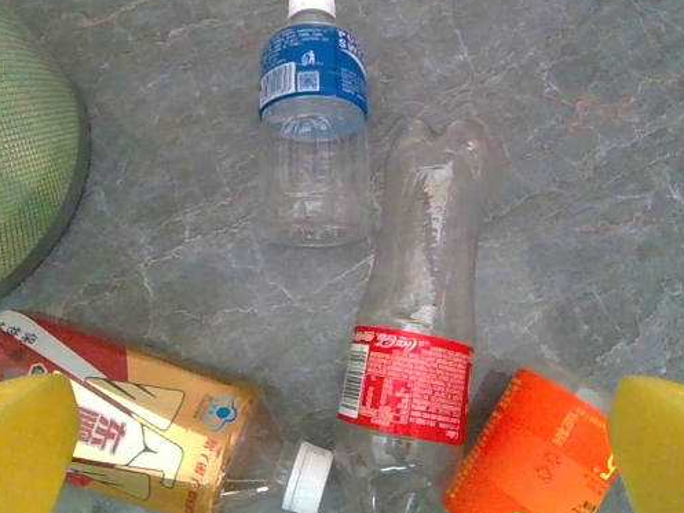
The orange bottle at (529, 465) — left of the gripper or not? No
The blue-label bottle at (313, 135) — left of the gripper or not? Yes
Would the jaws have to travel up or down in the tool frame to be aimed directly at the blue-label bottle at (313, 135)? Down
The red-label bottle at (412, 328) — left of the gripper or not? No
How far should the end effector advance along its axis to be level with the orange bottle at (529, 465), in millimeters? About 90 millimeters
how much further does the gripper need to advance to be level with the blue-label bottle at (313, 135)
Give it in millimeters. About 204 millimeters
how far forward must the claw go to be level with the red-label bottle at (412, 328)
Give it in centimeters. About 13.1 centimeters
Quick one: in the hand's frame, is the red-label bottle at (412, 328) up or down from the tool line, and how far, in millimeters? 92 millimeters down
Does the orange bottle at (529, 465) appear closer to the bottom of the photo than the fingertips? Yes
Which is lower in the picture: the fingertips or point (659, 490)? Point (659, 490)
